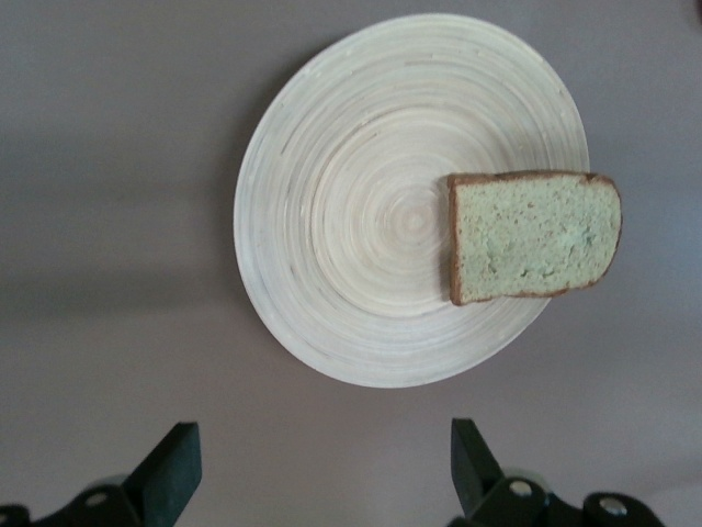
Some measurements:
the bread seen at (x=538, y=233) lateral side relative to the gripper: right
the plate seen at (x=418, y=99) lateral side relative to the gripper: right
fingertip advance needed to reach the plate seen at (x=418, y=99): 0.173 m
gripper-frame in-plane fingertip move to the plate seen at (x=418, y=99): 0.058 m to the right, 0.176 m up
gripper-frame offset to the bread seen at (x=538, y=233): 0.166 m to the right, 0.074 m up, 0.204 m forward
